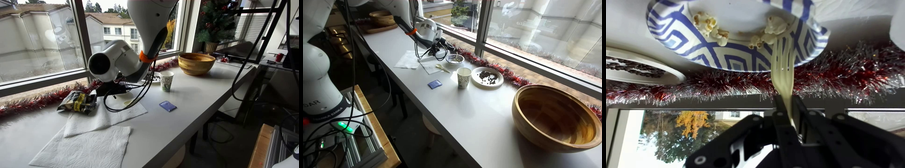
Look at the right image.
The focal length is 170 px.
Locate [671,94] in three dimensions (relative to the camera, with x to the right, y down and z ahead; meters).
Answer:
(-0.218, 0.025, 0.440)

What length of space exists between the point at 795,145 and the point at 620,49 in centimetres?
30.1

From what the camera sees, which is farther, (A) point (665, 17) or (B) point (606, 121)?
(B) point (606, 121)

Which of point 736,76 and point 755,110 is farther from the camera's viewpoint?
point 755,110

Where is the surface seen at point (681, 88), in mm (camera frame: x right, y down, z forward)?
(-176, 8, 402)

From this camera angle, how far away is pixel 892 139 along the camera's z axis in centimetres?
9.7

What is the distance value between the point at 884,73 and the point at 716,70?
9.73 inches

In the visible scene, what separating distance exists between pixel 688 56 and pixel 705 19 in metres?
0.04

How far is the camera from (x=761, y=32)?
0.622 ft

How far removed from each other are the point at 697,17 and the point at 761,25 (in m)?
0.06

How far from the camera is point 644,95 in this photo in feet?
1.54

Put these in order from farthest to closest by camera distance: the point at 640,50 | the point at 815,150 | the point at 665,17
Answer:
the point at 640,50 → the point at 665,17 → the point at 815,150

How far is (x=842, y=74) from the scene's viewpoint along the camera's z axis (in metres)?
0.23

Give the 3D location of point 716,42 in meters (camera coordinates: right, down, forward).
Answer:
(-0.046, -0.049, 0.198)

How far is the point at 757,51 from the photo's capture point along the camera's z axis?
20.9 cm

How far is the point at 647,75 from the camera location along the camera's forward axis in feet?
1.31

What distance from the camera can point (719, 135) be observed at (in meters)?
0.10

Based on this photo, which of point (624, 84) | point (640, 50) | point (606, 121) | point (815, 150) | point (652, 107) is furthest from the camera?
point (606, 121)

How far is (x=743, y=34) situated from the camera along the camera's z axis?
0.20 meters

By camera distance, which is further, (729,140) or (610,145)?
(610,145)

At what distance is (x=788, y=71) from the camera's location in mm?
171

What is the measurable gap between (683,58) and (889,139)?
29.7cm

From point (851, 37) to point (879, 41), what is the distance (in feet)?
0.10
